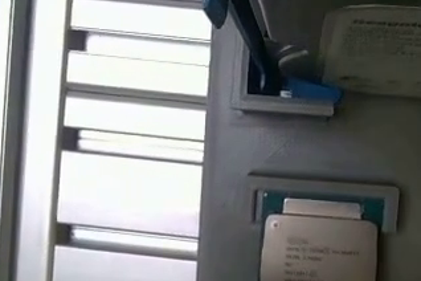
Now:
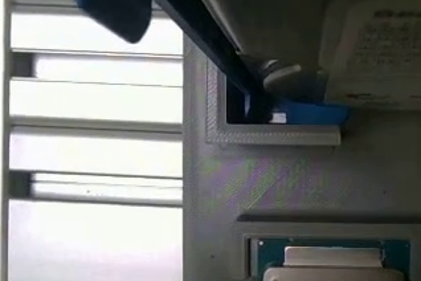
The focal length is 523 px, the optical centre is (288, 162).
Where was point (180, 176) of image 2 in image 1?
[202, 139]
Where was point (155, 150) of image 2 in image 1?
[182, 116]
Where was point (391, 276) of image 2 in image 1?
[367, 227]
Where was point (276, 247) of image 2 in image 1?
[277, 198]
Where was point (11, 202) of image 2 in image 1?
[63, 153]
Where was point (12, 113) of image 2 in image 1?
[68, 80]
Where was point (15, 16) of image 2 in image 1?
[75, 0]
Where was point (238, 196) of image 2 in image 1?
[249, 156]
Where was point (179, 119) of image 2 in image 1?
[203, 92]
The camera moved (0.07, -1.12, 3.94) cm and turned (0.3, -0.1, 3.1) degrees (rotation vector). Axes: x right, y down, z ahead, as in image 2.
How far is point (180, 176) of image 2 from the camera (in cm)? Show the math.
Same point in image 1: (202, 139)
Lens distortion: small
With the camera's turn undone = (202, 139) rotated by (-0.3, 0.1, -3.1) degrees = (202, 146)
Disparity in y = 146 - 176 = -30 px
Pixels from centre = 146 - 162 = -16 px
Depth = (focal length * move down - pixels from centre * move ahead) / disparity = (523 * (-1.12) - (-16) * 3.94) / (-30) = (-585.76 - (-63.04)) / (-30) = -522.72 / (-30) = 17.4 cm
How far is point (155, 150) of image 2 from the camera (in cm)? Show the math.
Same point in image 1: (182, 116)
Lens distortion: small
With the camera's turn undone = (182, 116) rotated by (-0.3, 0.1, -3.1) degrees = (181, 125)
Disparity in x = 181 - 155 = 26 px
Pixels from centre = 181 - 288 = -107 px
Depth = (focal length * move right - pixels from centre * move ahead) / disparity = (523 * 0.07 - (-107) * 3.94) / 26 = (36.61 - (-421.58)) / 26 = 458.19 / 26 = 17.6 cm
